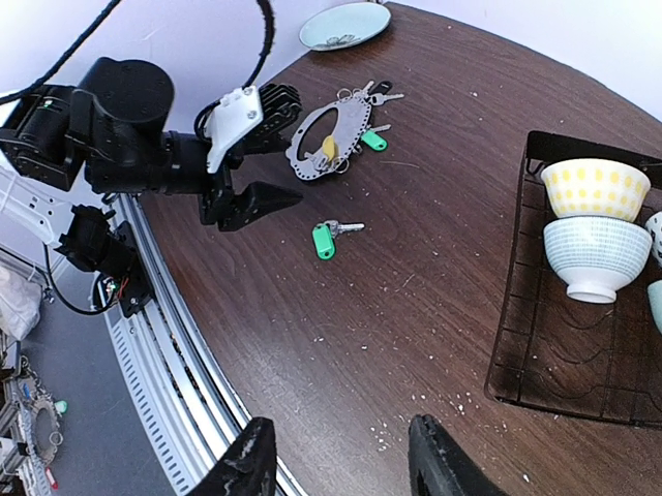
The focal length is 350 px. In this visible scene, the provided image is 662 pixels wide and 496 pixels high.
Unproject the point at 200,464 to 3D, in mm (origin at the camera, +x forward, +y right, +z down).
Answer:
(353, -167, 270)

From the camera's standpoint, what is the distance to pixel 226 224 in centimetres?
32.1

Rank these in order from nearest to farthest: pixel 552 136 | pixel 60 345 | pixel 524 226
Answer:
pixel 552 136
pixel 524 226
pixel 60 345

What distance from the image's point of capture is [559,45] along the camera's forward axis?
0.436m

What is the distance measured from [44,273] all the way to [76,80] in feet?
1.433

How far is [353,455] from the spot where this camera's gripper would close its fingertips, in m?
0.278

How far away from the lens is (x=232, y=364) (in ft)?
1.323

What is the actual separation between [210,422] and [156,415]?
9.3cm

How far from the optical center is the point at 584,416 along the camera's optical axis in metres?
0.245

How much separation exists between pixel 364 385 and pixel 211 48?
0.653m

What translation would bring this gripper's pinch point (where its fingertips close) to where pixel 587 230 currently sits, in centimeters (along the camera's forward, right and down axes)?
(14.9, 20.8, -6.7)

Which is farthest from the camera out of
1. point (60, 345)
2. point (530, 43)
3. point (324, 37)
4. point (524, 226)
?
point (324, 37)

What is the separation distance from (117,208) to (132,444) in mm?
459

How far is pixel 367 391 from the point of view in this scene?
1.132 feet

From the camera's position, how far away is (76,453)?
0.405m

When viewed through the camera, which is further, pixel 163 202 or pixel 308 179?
pixel 163 202

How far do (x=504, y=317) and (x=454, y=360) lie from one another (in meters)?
0.066

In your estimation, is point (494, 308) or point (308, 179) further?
point (308, 179)

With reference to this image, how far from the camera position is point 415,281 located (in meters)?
0.382

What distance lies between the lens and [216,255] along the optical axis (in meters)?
0.484

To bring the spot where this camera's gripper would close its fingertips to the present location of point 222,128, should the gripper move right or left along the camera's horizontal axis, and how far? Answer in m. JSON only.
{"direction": "left", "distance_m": 0.096}

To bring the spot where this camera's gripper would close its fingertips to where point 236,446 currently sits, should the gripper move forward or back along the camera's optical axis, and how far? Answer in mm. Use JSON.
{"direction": "back", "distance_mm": 18}

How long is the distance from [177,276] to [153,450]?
10.16 inches

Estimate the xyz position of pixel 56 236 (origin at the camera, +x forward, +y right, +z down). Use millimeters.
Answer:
(376, -382, -13)

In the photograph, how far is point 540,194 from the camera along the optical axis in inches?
14.50

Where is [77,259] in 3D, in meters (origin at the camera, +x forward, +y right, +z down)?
(0.414, -0.374, 0.021)

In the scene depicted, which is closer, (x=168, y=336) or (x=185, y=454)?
(x=185, y=454)
